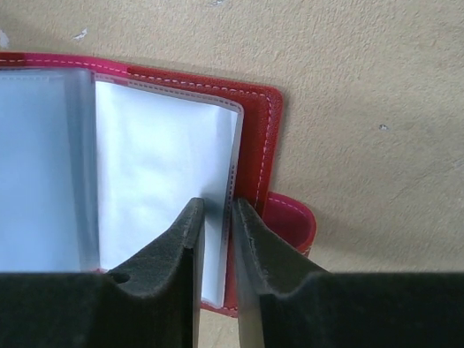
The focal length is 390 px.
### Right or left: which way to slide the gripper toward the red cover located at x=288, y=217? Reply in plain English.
To reach the red cover, the hand has to go right.

